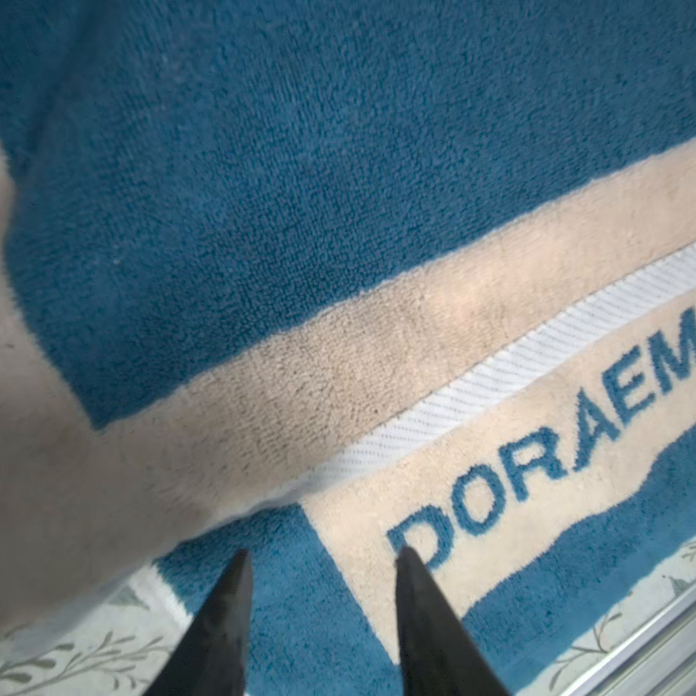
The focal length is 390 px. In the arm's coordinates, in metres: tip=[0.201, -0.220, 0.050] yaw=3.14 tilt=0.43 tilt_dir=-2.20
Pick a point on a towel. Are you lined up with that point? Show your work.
Towel: pixel (162, 240)
Where the gripper would land: (292, 505)
Offset right in the picture ~ -0.034 m
Offset up in the picture ~ 0.075 m
Picture right, in the arm's axes = (cos(yaw), sin(yaw)) = (cos(3.14), sin(3.14)) = (-1.000, 0.002)
Picture up, in the arm's axes = (-sin(yaw), cos(yaw)) = (-0.002, -1.000)
Move = offset right * picture right + offset up * picture up = -0.034 * (-1.000, 0.002) + 0.075 * (-0.002, -1.000) = (0.034, -0.075) m
Goal = tip + move = (0.201, -0.220) + (0.034, -0.075) = (0.235, -0.295) m
Length of the move = sqrt(0.034**2 + (-0.075)**2) = 0.082 m
Lined up (within 0.02 m)? 0.082 >= 0.02, so no
